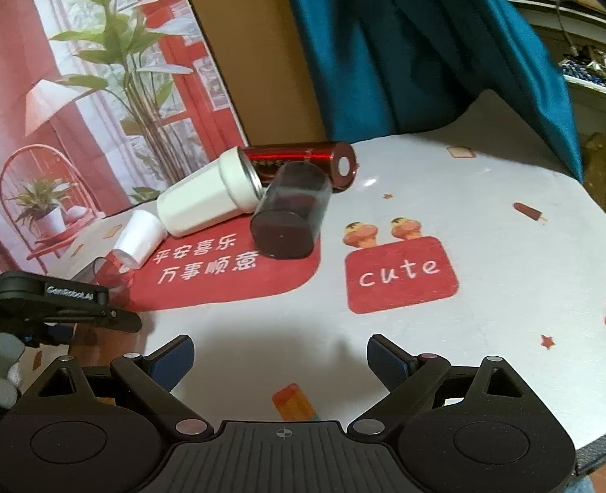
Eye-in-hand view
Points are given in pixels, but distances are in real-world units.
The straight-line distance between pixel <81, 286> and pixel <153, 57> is 26.6 inches.
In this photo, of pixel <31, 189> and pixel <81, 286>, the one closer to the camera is pixel <81, 286>.
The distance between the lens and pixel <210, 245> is 14.5 inches.
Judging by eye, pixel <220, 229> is 15.5 inches from the camera.
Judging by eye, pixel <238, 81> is 23.5 inches from the camera.
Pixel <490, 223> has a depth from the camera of 10.2 inches.
